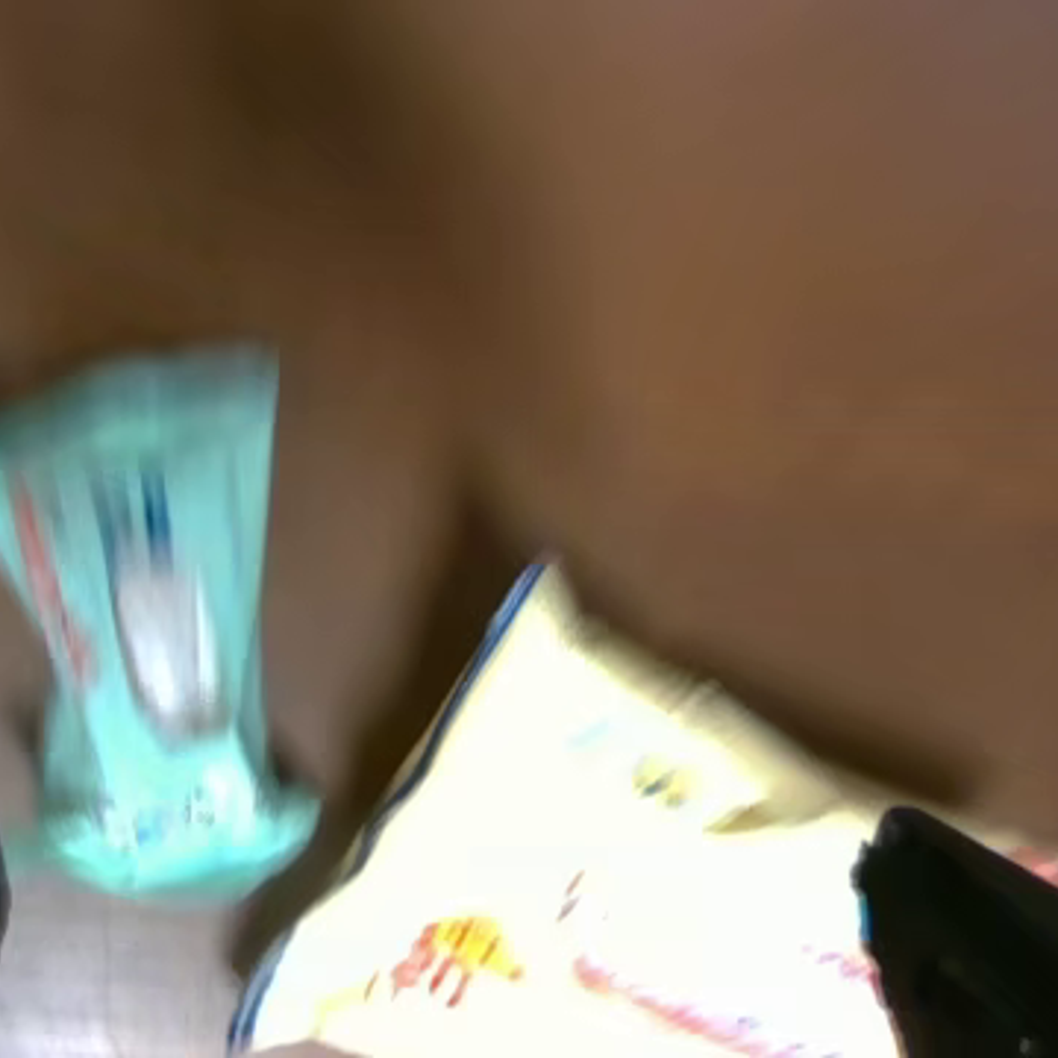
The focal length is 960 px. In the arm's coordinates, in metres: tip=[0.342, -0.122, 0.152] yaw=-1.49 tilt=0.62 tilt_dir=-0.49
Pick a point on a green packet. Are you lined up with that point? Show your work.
Green packet: at (110, 474)
Going straight down, the gripper lands at: (220, 710)
Offset right in the image ≈ -0.025 m
Offset up in the image ≈ 0.051 m
Image right, in the arm's axes = (cos(yaw), sin(yaw)) = (cos(-1.49), sin(-1.49)) = (0.081, -0.997)
Image up, in the arm's axes = (-sin(yaw), cos(yaw)) = (0.997, 0.081)
Move = offset right × image right + offset up × image up = -0.025 × (0.081, -0.997) + 0.051 × (0.997, 0.081) = (0.049, 0.029) m
New position = tip + move = (0.342, -0.122) + (0.049, 0.029) = (0.391, -0.093) m
Length of the move = √(0.049² + 0.029²) = 0.057 m
Lined up (within 0.02 m)? 0.057 ≥ 0.02, so no
